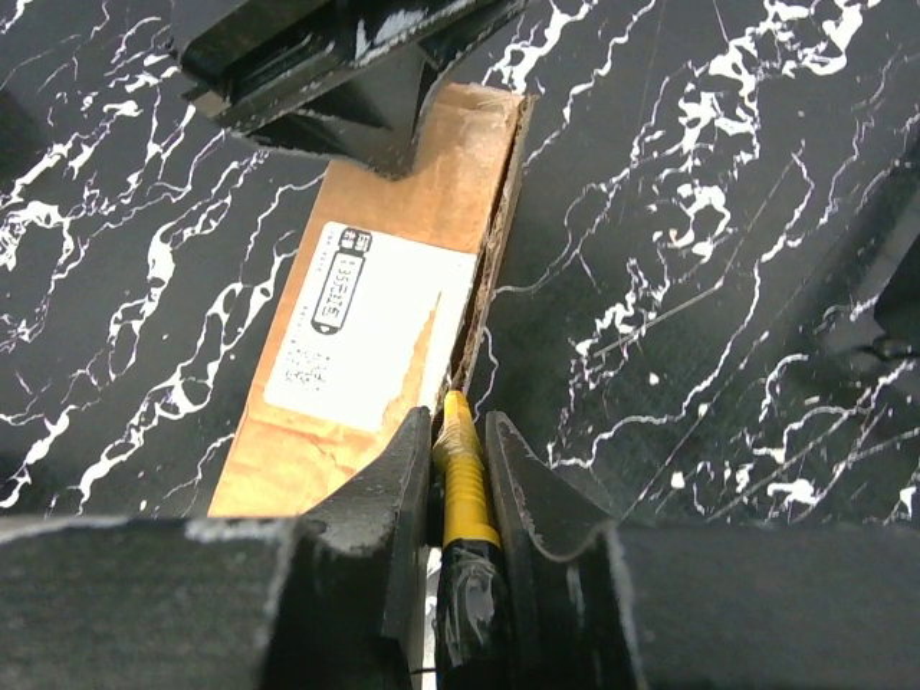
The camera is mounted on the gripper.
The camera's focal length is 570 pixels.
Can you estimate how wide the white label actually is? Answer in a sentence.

Width-wise, the white label comes in at 6.4 cm.

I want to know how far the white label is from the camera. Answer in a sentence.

The white label sits 21.8 cm from the camera.

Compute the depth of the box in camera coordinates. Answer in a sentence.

The distance between the lens and the box is 21.3 cm.

